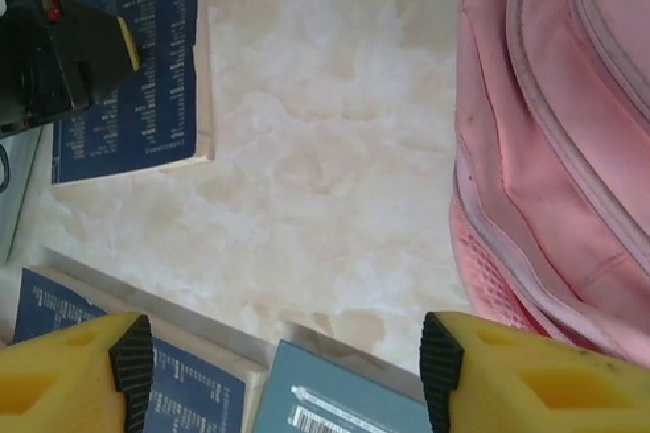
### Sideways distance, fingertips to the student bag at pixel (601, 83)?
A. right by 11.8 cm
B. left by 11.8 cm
A

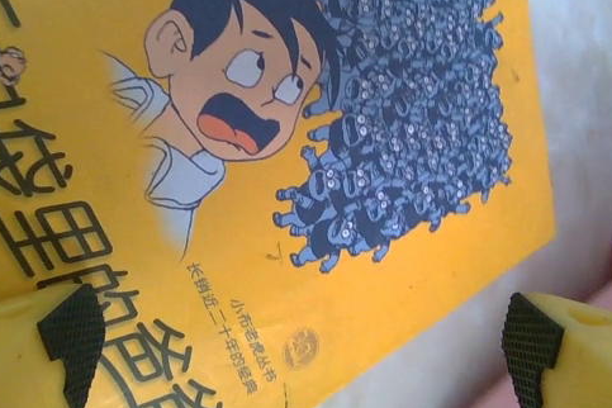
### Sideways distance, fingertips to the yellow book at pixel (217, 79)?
left by 1.8 cm

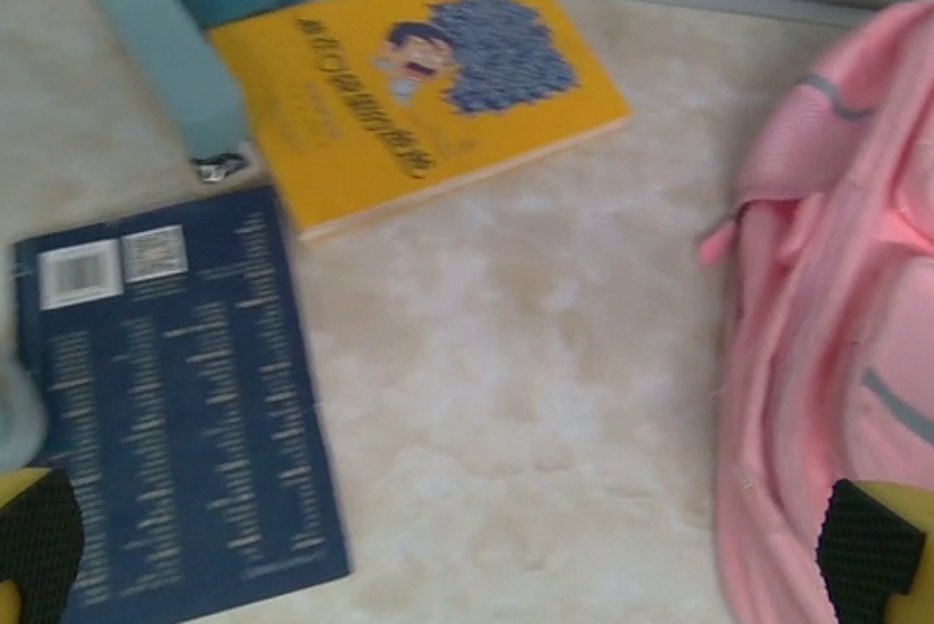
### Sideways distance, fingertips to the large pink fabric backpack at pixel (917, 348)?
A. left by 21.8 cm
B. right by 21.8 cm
B

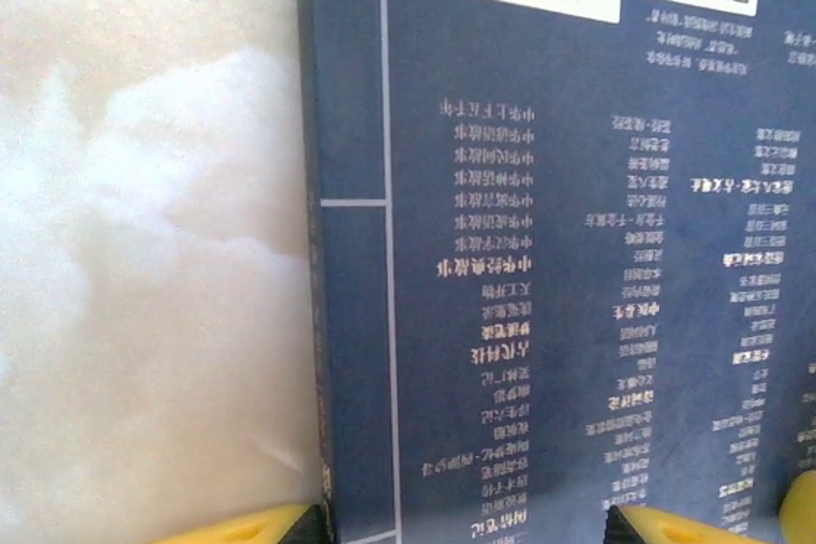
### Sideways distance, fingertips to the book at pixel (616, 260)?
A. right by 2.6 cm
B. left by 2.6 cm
A

